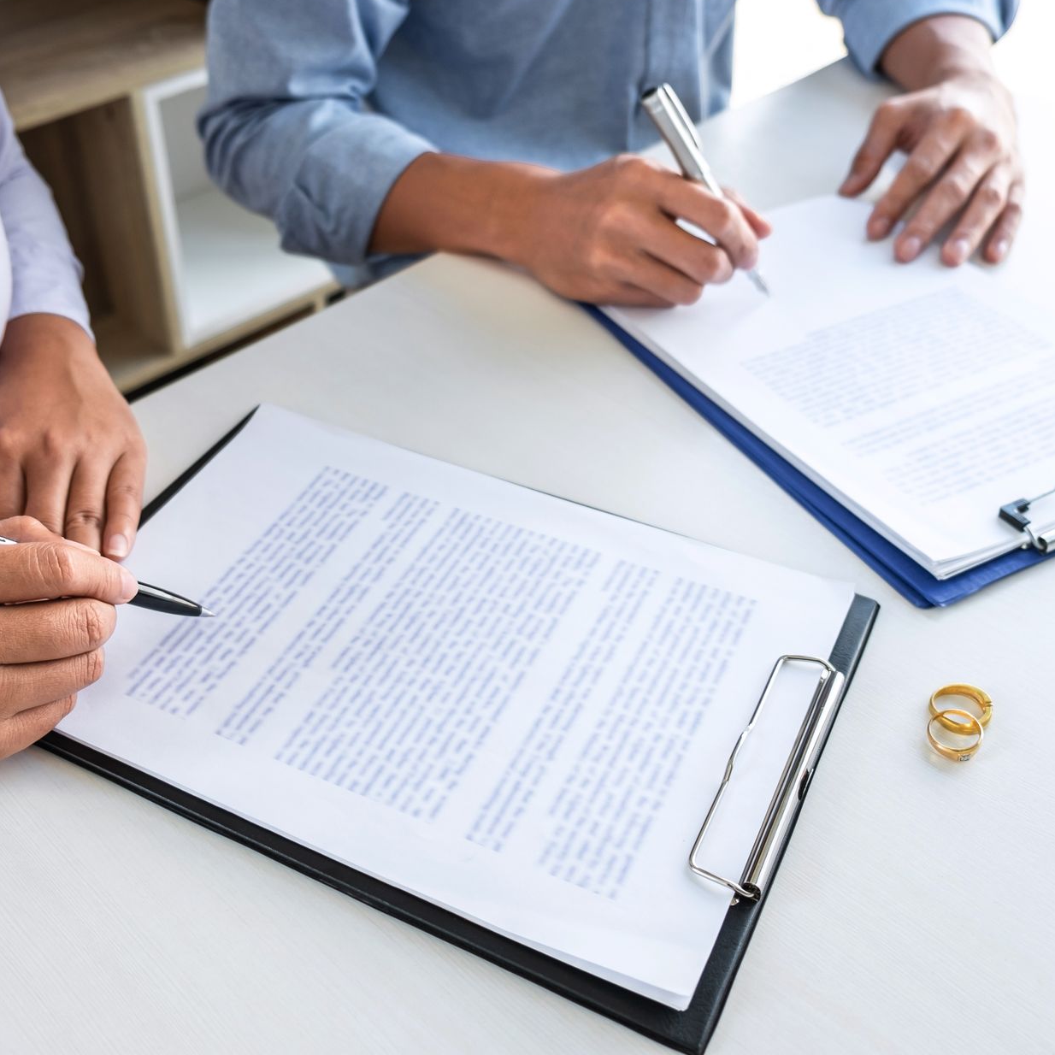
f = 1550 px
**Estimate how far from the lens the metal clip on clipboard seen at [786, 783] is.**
About 0.586 metres

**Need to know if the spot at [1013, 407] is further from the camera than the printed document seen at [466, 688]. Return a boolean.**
True

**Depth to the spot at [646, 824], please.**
About 0.576 metres

